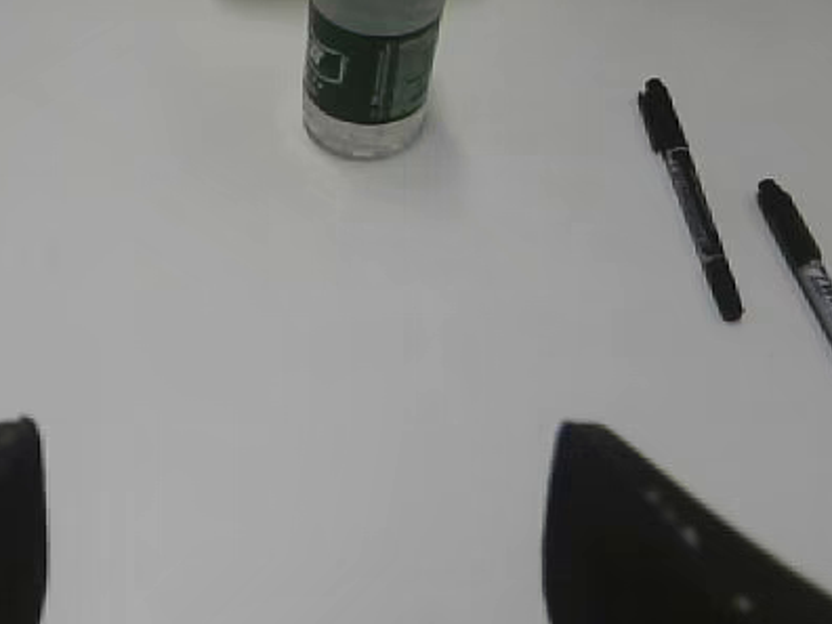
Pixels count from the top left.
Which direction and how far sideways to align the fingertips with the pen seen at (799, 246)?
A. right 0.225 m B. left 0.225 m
A.
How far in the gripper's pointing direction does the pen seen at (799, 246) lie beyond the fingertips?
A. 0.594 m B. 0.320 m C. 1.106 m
B.
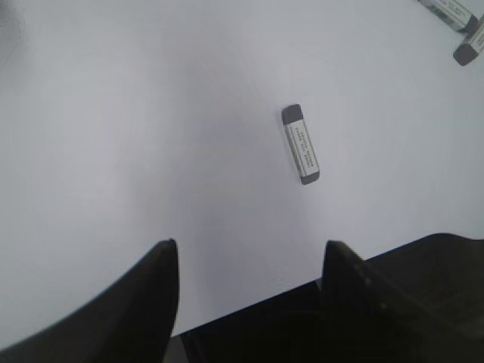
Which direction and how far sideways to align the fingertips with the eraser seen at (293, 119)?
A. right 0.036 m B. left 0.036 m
A.
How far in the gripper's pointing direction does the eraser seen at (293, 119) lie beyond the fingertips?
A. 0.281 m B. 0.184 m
B.
